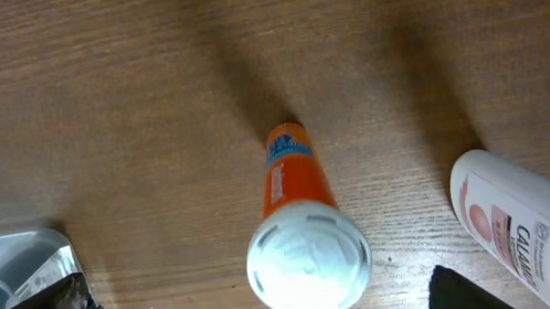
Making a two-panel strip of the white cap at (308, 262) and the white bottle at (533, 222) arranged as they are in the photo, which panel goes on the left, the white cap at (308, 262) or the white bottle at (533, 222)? the white cap
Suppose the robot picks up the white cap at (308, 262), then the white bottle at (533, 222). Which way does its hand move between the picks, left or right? right
